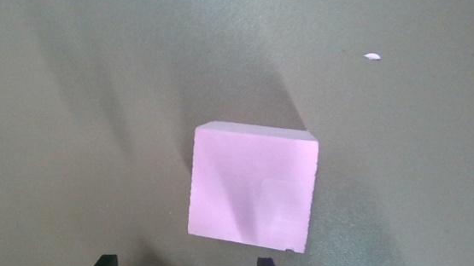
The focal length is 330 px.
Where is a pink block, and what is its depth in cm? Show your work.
Location: (253, 171)
Opposite edges: (192, 179), (312, 192)
Span in the image = √((312 − 192)² + (192 − 179)²) = 121 px
True span ≈ 6.3 cm
Distance = focal length × true span ÷ span in the image = 330 × 6.3 ÷ 121 = 17.2 cm
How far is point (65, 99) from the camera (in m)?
0.247
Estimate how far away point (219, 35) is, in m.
0.220
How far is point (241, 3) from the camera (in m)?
0.215
